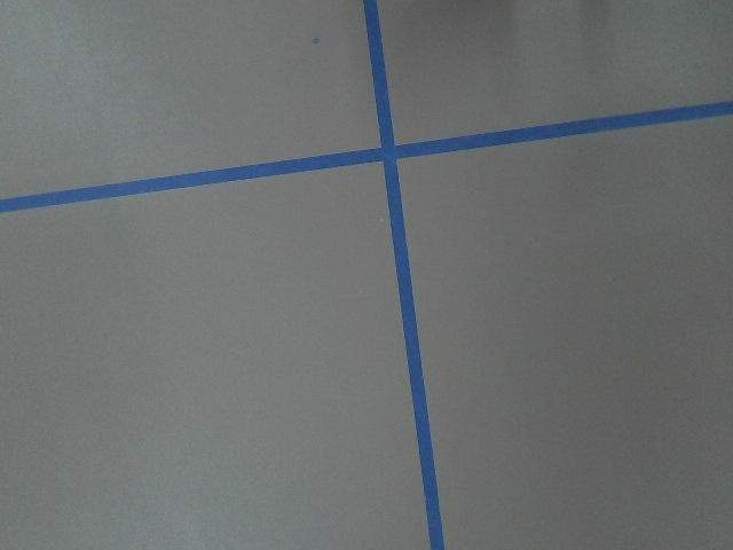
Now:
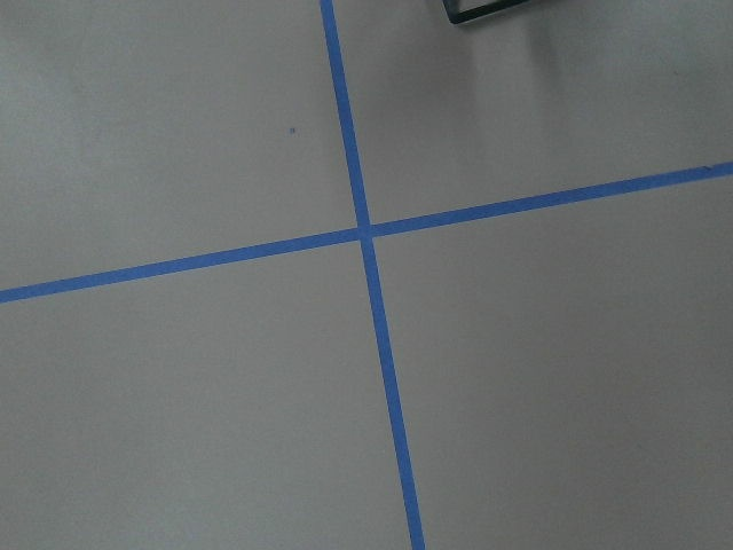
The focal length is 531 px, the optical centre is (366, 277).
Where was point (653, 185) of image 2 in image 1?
[698, 115]
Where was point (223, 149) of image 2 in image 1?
[241, 57]
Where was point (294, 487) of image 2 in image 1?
[303, 417]
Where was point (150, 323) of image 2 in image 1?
[157, 240]
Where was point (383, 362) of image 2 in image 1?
[401, 291]
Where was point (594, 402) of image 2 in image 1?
[622, 342]
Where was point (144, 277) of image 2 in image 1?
[152, 192]
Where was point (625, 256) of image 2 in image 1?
[664, 189]
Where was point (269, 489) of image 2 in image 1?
[276, 418]
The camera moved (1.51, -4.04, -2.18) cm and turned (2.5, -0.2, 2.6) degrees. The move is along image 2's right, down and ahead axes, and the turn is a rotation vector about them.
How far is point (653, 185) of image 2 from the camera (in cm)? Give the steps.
Match in image 1: (698, 115)
Lens distortion: small
Without the rotation = (698, 115) rotated by (-2.5, 0.2, -2.6) degrees = (689, 125)
Shift in y = 125 - 185 = -60 px
Pixels from centre = 125 - 277 = -152 px
Depth = (focal length * move down - pixels from centre * move ahead) / shift = (531 * (-4.04) - (-152) * (-2.18)) / (-60) = (-2145.24 - 331.36) / (-60) = -2476.6 / (-60) = 41.3 cm
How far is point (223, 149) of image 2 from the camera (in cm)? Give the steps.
Match in image 1: (241, 57)
Lens distortion: small
Without the rotation = (241, 57) rotated by (-2.5, 0.2, -2.6) degrees = (236, 90)
Shift in y = 90 - 149 = -59 px
Pixels from centre = 90 - 277 = -187 px
Depth = (focal length * move down - pixels from centre * move ahead) / shift = (531 * (-4.04) - (-187) * (-2.18)) / (-59) = (-2145.24 - 407.66) / (-59) = -2552.9 / (-59) = 43.3 cm
